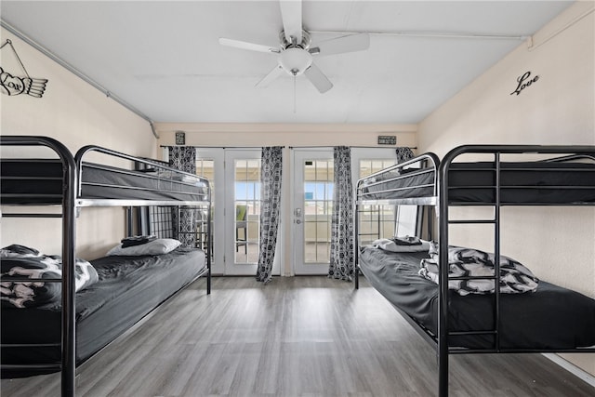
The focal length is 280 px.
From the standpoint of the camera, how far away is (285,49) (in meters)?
1.93

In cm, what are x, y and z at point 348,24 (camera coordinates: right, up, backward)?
(37, 126, -207)

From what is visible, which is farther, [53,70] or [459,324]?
[53,70]

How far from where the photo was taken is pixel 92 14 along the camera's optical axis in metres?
1.96

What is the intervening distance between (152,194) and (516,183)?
8.20 feet

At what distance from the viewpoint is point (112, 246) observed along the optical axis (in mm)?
3514

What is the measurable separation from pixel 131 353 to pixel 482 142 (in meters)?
3.74

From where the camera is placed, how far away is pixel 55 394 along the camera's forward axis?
1747mm

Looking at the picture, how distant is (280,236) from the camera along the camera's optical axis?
15.0ft

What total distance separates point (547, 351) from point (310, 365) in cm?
141

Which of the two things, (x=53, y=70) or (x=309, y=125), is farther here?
(x=309, y=125)

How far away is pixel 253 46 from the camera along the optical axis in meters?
1.92

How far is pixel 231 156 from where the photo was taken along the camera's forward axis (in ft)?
15.0

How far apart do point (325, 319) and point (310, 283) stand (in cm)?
130

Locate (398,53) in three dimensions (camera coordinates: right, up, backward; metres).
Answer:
(0.87, 1.25, -2.46)

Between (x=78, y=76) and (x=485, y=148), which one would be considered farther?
(x=78, y=76)

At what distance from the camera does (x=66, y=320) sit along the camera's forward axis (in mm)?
1384

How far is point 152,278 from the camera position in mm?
2338

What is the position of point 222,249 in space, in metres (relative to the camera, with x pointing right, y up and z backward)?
(-1.20, -0.82, -4.55)

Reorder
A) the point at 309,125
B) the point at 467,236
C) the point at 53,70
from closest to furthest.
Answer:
the point at 53,70 → the point at 467,236 → the point at 309,125

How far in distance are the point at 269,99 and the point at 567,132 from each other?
2.79 meters

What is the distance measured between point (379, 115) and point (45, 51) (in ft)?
12.2

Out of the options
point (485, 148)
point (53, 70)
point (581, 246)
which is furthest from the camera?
point (53, 70)
